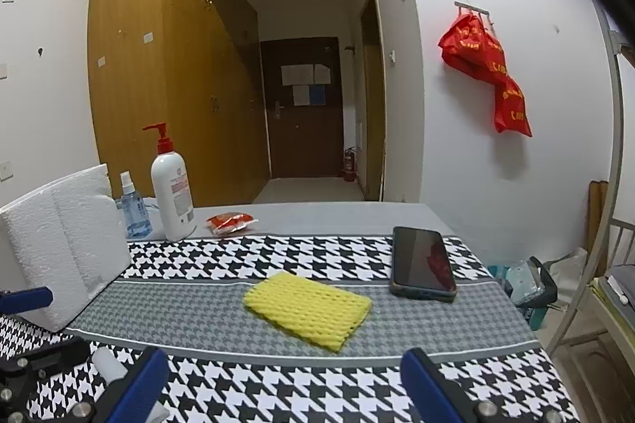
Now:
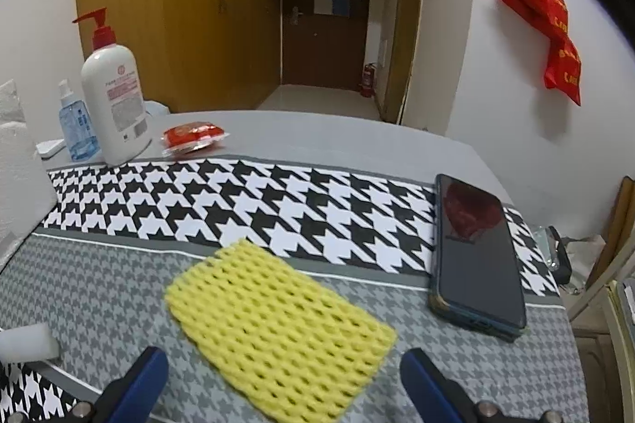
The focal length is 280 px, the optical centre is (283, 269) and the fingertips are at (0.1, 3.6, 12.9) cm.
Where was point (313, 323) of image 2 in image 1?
[325, 301]
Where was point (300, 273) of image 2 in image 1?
[315, 283]
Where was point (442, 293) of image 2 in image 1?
[396, 281]
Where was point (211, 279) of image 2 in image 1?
[269, 288]
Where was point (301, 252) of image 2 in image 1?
[314, 277]
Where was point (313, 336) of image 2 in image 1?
[326, 306]
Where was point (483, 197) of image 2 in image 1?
[426, 233]
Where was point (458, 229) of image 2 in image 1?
[406, 253]
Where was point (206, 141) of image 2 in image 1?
[242, 224]
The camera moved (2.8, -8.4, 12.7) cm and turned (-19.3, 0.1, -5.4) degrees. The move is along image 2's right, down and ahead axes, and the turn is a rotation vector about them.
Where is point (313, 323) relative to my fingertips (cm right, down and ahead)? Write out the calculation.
In image 1: (325, 301)
Lens distortion: small
Corrected for the turn = (325, 301) rotated by (19.3, -0.1, 5.4) degrees = (326, 210)
Parallax in y = 210 - 323 = -113 px
Pixels from centre = 210 - 269 = -59 px
Depth = (focal length * move down - pixels from centre * move ahead) / parallax = (280 * (-8.4) - (-59) * 12.7) / (-113) = (-2352 - (-749.3)) / (-113) = -1602.7 / (-113) = 14.2 cm
Right of the camera = (x - centre x) * depth / focal length = (313 - 283) * 14.2 / 280 = 1.5 cm
Down from the camera = (y - centre y) * depth / focal length = (323 - 269) * 14.2 / 280 = 2.7 cm
From the fingertips = (right, down, depth) - fingertips = (1.5, 2.7, 14.2) - (0.1, 3.6, 12.9) = (1.4, -0.9, 1.3) cm
Between the fingers? maybe
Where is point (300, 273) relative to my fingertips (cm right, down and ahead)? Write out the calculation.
In image 1: (315, 283)
Lens distortion: small
Corrected for the turn = (315, 283) rotated by (19.3, -0.1, 5.4) degrees = (319, 190)
Parallax in y = 190 - 273 = -83 px
Pixels from centre = 190 - 269 = -79 px
Depth = (focal length * move down - pixels from centre * move ahead) / parallax = (280 * (-8.4) - (-79) * 12.7) / (-83) = (-2352 - (-1003.3)) / (-83) = -1348.7 / (-83) = 16.2 cm
Right of the camera = (x - centre x) * depth / focal length = (300 - 283) * 16.2 / 280 = 1.0 cm
Down from the camera = (y - centre y) * depth / focal length = (273 - 269) * 16.2 / 280 = 0.2 cm
From the fingertips = (right, down, depth) - fingertips = (1.0, 0.2, 16.2) - (0.1, 3.6, 12.9) = (0.9, -3.4, 3.3) cm
Between the fingers? no
